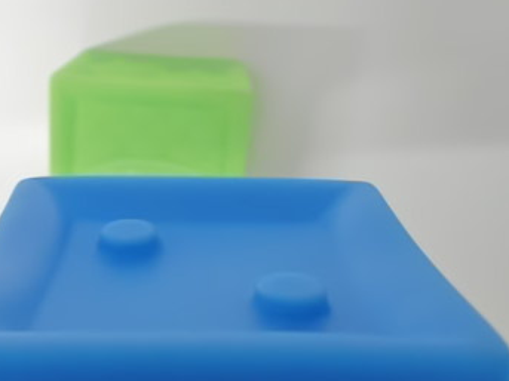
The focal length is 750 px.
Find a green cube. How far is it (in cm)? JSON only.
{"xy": [131, 113], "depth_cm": 20.4}
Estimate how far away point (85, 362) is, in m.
0.070
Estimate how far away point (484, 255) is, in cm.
26.9
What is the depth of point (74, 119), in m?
0.204
